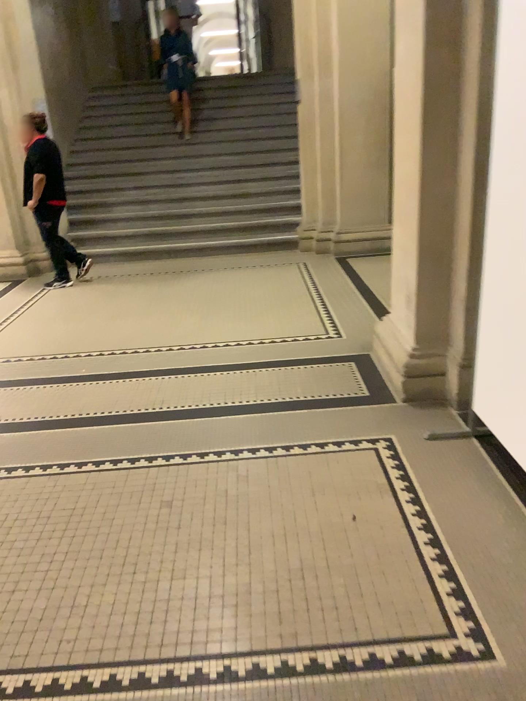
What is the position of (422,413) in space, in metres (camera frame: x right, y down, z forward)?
(0.79, 0.35, 2.90)

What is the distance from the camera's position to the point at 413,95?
8.89ft

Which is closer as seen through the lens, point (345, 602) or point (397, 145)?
point (345, 602)

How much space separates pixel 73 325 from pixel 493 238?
10.6 feet

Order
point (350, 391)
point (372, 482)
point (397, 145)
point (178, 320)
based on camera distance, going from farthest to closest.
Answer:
1. point (178, 320)
2. point (350, 391)
3. point (397, 145)
4. point (372, 482)

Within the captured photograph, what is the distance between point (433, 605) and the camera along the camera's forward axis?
1763 millimetres

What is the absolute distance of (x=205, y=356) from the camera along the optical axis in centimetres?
379

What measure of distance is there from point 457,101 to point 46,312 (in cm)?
358

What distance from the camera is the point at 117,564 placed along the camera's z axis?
2035mm

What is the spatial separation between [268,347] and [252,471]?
1.44 metres

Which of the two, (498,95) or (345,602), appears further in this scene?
(498,95)

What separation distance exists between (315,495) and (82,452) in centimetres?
112

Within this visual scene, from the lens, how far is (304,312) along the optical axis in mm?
4574

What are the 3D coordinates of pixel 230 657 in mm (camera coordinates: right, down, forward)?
(-89, 885, 1646)

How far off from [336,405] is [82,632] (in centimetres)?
168

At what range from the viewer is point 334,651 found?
64.4 inches

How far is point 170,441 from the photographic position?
2793 mm

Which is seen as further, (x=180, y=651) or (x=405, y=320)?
(x=405, y=320)

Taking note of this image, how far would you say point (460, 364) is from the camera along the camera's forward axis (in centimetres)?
287

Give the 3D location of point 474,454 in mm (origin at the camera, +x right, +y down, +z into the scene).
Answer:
(918, 484, 2531)

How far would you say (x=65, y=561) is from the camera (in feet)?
6.77

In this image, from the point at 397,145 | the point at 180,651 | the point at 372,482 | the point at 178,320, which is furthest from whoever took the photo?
the point at 178,320

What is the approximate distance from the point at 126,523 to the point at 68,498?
32cm
